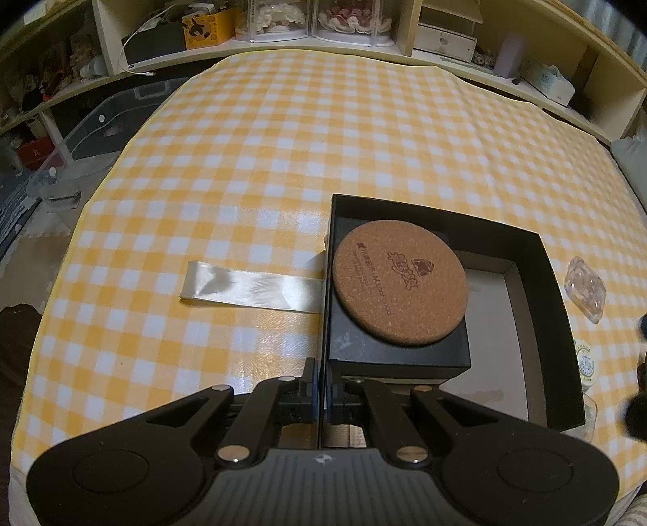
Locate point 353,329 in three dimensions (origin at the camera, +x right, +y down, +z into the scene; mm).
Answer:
(19, 21, 181)

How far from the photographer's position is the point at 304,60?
0.440 metres

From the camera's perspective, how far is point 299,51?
453 mm

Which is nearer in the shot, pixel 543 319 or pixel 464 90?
pixel 543 319

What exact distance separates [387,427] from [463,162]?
394mm

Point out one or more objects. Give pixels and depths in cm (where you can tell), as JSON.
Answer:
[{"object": "smaller black box", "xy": [364, 348], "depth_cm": 17.7}, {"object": "open black box", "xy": [553, 283], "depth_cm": 20.1}, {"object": "clear plastic case", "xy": [586, 291]}, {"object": "pale satin ribbon", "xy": [250, 287], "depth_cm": 24.4}, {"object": "round cork coaster", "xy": [400, 283], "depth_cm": 19.3}]

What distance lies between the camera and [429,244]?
21.2cm

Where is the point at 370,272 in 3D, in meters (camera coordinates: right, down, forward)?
(0.032, -0.015, 0.195)

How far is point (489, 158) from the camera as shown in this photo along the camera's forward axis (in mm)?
363

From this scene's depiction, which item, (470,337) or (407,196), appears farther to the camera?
(407,196)

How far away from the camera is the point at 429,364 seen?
0.575 feet

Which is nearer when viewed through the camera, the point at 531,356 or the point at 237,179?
the point at 531,356

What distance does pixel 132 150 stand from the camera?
30.3 centimetres

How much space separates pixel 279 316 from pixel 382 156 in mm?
234

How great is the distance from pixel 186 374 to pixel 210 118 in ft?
1.091

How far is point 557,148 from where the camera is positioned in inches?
16.00

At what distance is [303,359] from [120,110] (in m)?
0.785

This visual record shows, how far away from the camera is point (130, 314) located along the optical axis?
221 mm
